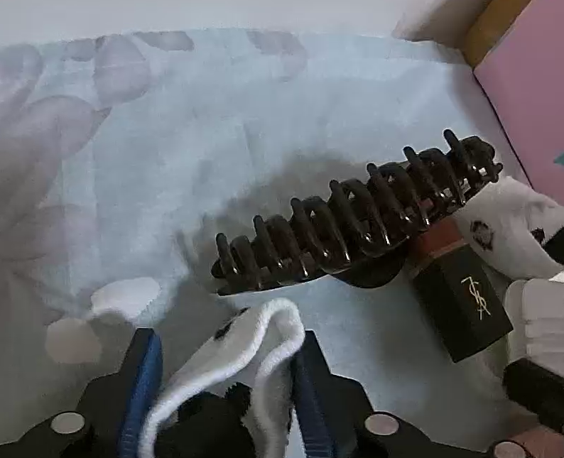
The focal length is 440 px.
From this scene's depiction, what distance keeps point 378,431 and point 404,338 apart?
0.110m

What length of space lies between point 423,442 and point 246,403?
45 millimetres

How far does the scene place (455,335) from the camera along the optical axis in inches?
6.57

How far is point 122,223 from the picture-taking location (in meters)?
0.170

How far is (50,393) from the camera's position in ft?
0.439

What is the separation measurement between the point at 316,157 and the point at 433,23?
151 mm

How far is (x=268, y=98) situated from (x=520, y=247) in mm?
144

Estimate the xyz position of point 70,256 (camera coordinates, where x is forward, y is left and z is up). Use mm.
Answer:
(157, 82, -10)

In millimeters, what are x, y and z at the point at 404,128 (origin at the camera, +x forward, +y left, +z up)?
(239, -70, 57)

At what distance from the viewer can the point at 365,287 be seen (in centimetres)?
18.6

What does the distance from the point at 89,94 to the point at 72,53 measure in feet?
0.106

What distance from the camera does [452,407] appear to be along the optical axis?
0.175 metres

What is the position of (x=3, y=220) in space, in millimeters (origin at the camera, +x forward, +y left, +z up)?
(154, 113, 5)

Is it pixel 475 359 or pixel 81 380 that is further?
pixel 475 359

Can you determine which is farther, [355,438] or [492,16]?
[492,16]

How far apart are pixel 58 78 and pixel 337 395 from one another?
19.4cm

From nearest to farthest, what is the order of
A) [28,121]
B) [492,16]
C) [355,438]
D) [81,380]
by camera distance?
[355,438], [81,380], [28,121], [492,16]

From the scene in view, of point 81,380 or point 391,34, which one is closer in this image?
point 81,380

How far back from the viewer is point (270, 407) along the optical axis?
0.100m

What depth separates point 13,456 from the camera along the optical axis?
63mm

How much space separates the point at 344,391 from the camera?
9.2 cm

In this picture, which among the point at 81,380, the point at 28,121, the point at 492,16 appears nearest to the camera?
the point at 81,380

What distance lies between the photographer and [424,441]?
0.075 m
